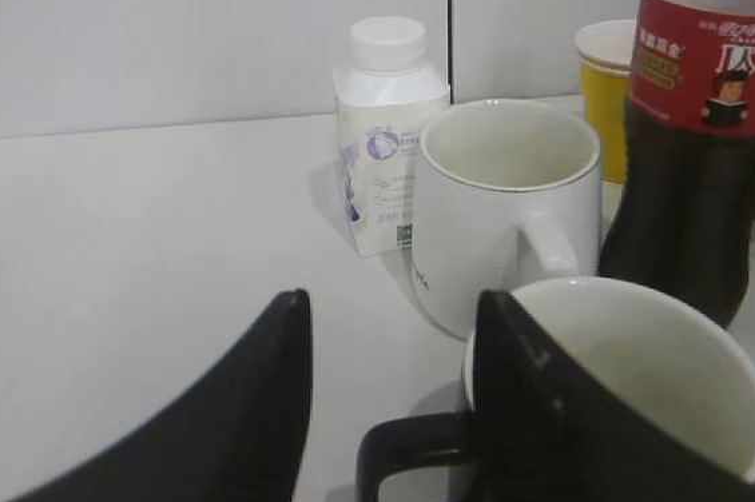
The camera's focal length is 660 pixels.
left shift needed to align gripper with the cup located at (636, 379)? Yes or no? no
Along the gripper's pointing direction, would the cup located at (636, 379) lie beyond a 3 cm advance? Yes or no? yes
